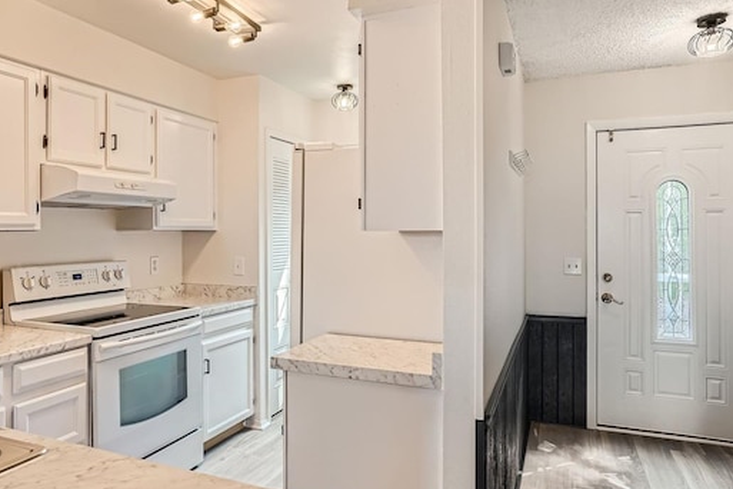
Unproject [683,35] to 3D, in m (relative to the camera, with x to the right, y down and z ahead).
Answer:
(1.72, -1.14, 2.89)

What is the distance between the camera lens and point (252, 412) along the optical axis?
11.7 feet

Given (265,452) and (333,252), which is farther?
(265,452)

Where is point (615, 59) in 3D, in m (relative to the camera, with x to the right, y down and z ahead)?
(1.54, -1.15, 3.28)

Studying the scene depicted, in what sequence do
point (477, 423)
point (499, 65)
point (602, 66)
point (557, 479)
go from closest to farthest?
point (477, 423) < point (499, 65) < point (557, 479) < point (602, 66)

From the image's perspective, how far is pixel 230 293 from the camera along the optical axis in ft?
11.9

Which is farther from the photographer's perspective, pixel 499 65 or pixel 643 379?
pixel 643 379

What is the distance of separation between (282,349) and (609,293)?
2352 millimetres

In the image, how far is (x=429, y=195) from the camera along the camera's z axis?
1727 mm

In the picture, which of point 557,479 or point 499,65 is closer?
point 499,65

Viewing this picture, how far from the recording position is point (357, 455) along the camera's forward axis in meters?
1.82

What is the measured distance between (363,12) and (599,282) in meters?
2.66

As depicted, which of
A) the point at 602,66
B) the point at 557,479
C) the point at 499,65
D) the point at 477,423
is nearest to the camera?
the point at 477,423

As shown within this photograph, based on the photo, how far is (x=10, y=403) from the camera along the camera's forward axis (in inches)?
78.2

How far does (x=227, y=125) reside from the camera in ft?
12.1

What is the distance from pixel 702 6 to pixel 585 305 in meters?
1.92

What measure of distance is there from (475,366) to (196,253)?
2.65 metres

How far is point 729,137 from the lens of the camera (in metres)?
3.35

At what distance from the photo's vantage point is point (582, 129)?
3.65m

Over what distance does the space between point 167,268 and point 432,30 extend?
2658mm

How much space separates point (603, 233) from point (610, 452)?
139 cm

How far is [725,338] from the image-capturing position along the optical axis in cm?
337

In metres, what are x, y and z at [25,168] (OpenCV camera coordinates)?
(-1.62, -0.36, 2.37)
